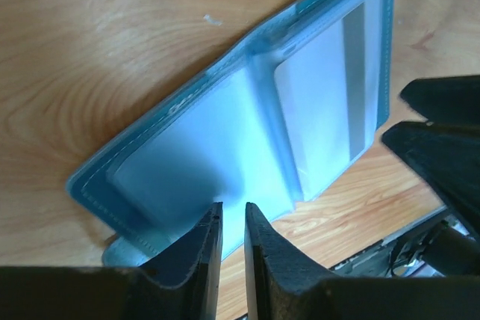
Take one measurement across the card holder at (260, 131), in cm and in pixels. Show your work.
Physical size: about 16.5 cm
Opposite edges: (105, 252), (390, 31)
Size in pixels = sqrt((390 - 105)^2 + (252 - 31)^2) = 361 px
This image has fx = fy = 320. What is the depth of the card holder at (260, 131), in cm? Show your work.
Distance = focal length * physical size / size in pixels = 320 * 16.5 / 361 = 14.6 cm
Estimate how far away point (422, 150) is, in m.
0.136
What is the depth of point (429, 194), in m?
0.381
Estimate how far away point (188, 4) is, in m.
0.098
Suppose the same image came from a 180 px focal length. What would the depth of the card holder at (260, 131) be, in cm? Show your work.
Distance = focal length * physical size / size in pixels = 180 * 16.5 / 361 = 8.2 cm
